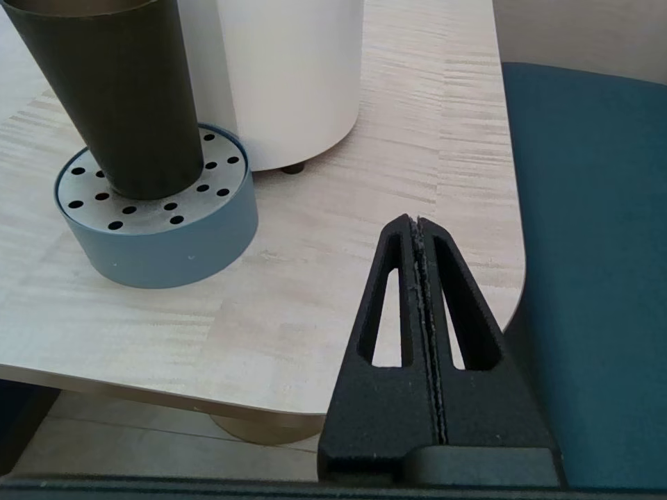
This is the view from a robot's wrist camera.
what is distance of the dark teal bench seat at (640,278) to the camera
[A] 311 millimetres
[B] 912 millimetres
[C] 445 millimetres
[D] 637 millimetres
[D]
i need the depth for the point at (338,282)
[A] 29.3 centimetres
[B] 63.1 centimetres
[A]
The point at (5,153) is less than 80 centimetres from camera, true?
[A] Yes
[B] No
[A]
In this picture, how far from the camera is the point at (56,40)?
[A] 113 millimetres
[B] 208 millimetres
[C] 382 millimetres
[B]
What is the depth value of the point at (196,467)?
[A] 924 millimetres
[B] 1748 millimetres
[A]
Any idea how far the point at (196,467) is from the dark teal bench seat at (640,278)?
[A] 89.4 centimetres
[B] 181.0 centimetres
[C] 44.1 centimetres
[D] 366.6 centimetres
[A]
